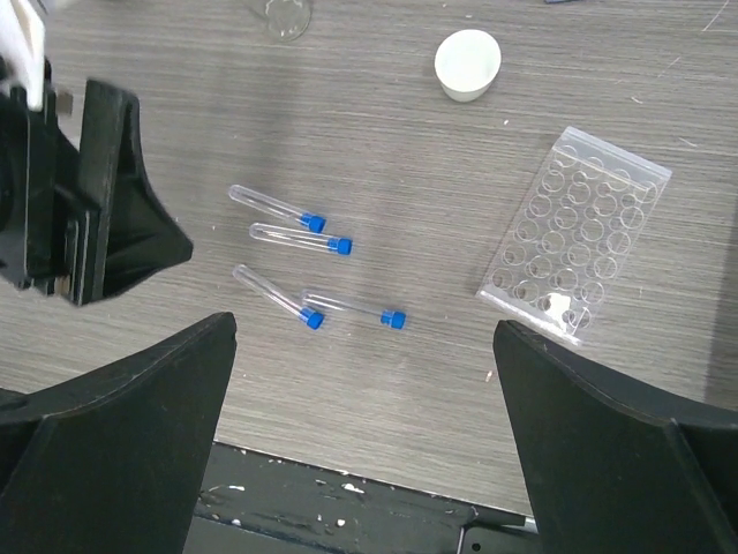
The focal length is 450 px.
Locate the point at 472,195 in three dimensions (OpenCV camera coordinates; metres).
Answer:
(0.078, -0.062, 0.347)

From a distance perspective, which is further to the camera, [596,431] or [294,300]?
[294,300]

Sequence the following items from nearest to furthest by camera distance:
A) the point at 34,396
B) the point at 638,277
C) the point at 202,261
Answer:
the point at 34,396, the point at 638,277, the point at 202,261

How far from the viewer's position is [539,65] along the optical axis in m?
0.344

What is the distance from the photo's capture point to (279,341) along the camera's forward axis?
363 millimetres

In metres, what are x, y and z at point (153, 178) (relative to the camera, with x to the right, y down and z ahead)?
(-0.187, -0.084, 0.386)

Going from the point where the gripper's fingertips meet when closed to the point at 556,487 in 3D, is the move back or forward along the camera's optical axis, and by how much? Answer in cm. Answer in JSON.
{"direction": "back", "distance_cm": 4.8}

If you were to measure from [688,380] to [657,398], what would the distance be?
0.976 feet

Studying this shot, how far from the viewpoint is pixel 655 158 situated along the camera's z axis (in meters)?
0.329

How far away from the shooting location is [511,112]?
0.345m

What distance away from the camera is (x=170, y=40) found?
0.391 meters

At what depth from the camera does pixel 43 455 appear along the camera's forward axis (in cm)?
6.4

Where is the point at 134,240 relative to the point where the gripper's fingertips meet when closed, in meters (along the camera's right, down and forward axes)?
(-0.121, -0.037, 0.085)

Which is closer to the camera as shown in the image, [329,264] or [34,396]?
[34,396]

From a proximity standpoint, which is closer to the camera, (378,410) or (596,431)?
(596,431)

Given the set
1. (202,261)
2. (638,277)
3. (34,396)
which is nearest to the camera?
(34,396)

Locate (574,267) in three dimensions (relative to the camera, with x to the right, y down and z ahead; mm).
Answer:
(141, -7, 311)

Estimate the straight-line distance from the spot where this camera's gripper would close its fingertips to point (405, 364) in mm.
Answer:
207

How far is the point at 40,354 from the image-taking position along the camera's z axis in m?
0.394

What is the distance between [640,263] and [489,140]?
0.144m

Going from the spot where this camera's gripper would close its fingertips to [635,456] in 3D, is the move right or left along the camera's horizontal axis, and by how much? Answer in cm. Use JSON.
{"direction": "right", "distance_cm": 4.5}

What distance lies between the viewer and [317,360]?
358 mm

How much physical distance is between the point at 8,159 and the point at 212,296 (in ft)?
0.694

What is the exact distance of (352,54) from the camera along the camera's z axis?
1.201 feet

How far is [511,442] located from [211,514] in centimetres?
24.6

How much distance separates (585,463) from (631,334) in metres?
0.279

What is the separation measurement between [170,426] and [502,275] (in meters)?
0.250
